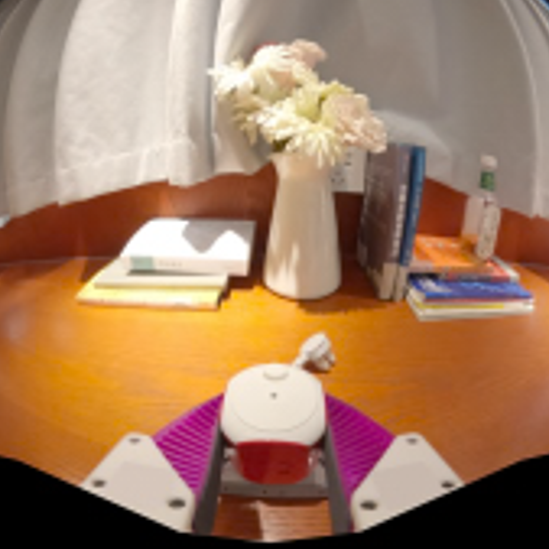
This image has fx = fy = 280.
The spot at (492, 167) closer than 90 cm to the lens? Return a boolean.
True

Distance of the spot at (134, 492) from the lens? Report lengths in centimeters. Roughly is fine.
6 cm.

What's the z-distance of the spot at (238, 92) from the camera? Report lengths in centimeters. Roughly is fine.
28 cm.

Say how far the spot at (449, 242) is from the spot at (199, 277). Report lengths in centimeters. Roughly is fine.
50 cm.

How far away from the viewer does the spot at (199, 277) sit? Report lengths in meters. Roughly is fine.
0.44 m.

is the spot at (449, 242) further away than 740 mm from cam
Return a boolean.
False

